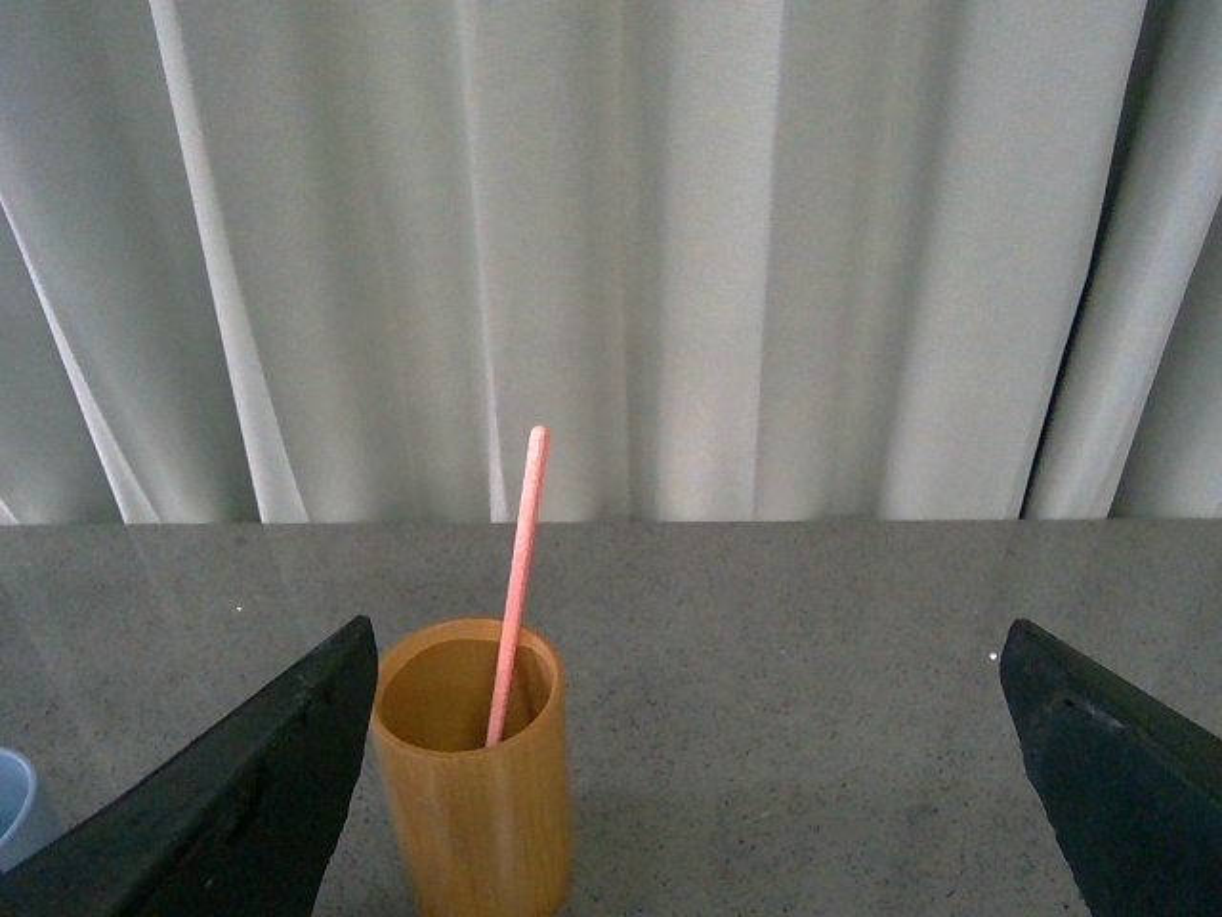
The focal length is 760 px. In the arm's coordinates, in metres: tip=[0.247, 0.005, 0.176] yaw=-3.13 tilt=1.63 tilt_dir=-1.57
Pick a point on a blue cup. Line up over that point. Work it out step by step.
Blue cup: at (31, 826)
Where the gripper would land: below the picture
Gap right in the picture ≈ -0.240 m
Gap up in the picture ≈ 0.121 m
Picture right, in the arm's axes = (cos(yaw), sin(yaw)) = (cos(-3.13), sin(-3.13)) = (-1.000, -0.012)
Picture up, in the arm's axes = (-sin(yaw), cos(yaw)) = (0.012, -1.000)
Move = gap right * picture right + gap up * picture up = -0.240 * (-1.000, -0.012) + 0.121 * (0.012, -1.000) = (0.241, -0.118) m
Target = tip + move = (0.247, 0.005) + (0.241, -0.118) = (0.488, -0.113) m
Length of the move = sqrt(0.241^2 + (-0.118)^2) = 0.268 m
Lined up before moving (within 0.02 m)? 0.268 >= 0.02, so no
